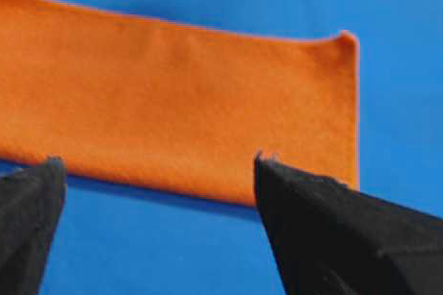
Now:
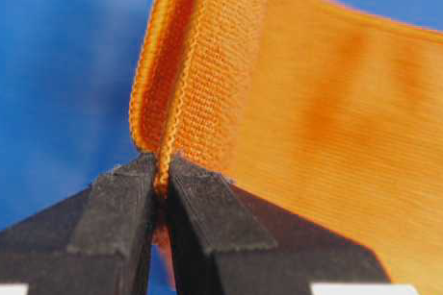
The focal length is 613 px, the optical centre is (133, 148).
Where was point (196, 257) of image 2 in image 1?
on the gripper
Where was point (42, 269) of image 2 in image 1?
on the gripper
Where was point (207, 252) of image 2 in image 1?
on the gripper
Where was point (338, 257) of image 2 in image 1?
on the gripper
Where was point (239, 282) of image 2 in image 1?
on the gripper
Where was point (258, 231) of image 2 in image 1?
on the gripper
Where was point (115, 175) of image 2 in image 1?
on the gripper
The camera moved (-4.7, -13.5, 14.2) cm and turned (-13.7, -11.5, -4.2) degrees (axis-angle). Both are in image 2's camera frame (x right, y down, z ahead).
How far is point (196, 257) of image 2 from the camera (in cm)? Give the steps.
Match in image 1: it moves with the camera, so can't triangulate
Estimated depth ≈ 10.7 cm
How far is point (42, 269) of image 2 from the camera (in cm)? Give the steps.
Match in image 1: it moves with the camera, so can't triangulate
Estimated depth ≈ 8.9 cm
